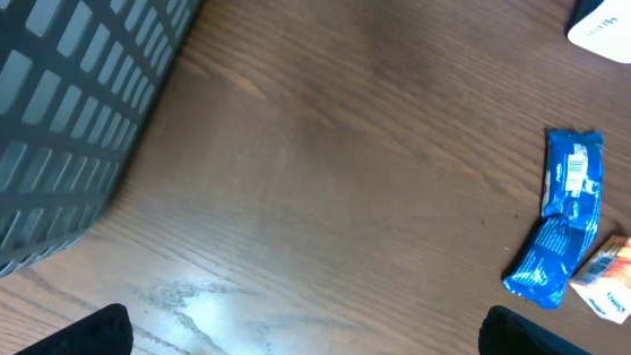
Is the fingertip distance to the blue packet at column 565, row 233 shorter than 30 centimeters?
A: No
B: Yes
A: No
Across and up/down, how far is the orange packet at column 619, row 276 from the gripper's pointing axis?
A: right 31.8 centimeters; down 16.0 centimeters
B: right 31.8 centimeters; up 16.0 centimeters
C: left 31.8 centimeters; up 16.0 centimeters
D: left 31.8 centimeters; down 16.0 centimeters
A: right 31.8 centimeters; down 16.0 centimeters
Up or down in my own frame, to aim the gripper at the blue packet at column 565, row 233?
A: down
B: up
A: down
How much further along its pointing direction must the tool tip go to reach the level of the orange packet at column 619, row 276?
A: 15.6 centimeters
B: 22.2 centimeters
B: 22.2 centimeters
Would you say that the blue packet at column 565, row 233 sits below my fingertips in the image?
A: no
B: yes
A: no
